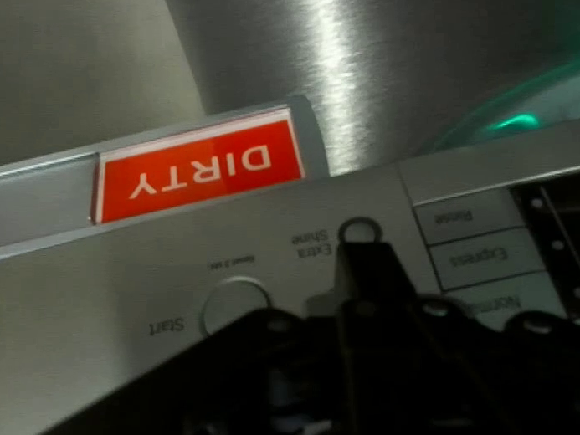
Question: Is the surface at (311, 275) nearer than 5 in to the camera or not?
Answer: no

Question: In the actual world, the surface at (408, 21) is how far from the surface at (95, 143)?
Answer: 6.0 in

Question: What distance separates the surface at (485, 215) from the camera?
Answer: 7.4 in

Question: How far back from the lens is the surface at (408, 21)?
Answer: 11.4 in

